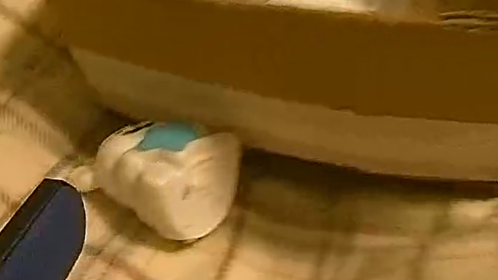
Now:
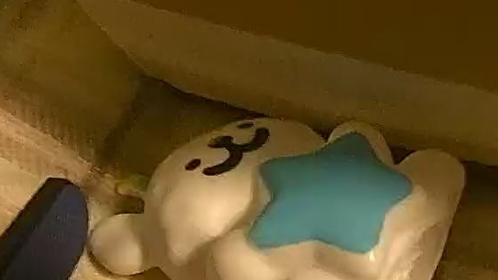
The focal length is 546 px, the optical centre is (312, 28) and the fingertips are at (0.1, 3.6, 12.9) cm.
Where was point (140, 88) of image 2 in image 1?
[101, 115]
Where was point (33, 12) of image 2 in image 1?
[52, 69]
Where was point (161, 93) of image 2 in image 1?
[111, 116]
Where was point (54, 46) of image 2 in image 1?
[61, 85]
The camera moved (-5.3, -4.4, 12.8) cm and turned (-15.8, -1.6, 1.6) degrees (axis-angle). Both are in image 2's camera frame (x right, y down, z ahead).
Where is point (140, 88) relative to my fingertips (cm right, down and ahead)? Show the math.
Same point in image 1: (101, 115)
Lens distortion: significant, but it mostly cancels in the depth
With the camera's turn undone = (101, 115) rotated by (15.8, 1.6, -1.6) degrees = (120, -31)
Parallax in y = -31 - 88 = -119 px
Pixels from centre = -31 - 28 = -59 px
Depth = (focal length * move down - pixels from centre * move ahead) / parallax = (546 * (-4.4) - (-59) * 12.8) / (-119) = (-2402.4 - (-755.2)) / (-119) = -1647.2 / (-119) = 13.8 cm
Right of the camera: about -4.5 cm
Down from the camera: about 1.6 cm
From the fingertips = (right, down, depth) - fingertips = (-4.5, 1.6, 13.8) - (0.1, 3.6, 12.9) = (-4.6, -2.0, 0.9) cm
Between the fingers? maybe
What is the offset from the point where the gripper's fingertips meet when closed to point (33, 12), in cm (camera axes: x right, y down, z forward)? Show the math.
Same point in image 1: (52, 69)
Lens distortion: too large to triangulate
Estimated depth: about 13.6 cm
Right of the camera: about -7.7 cm
Down from the camera: about -0.4 cm
From the fingertips = (right, down, depth) - fingertips = (-7.7, -0.4, 13.6) - (0.1, 3.6, 12.9) = (-7.8, -4.0, 0.7) cm
Between the fingers? no
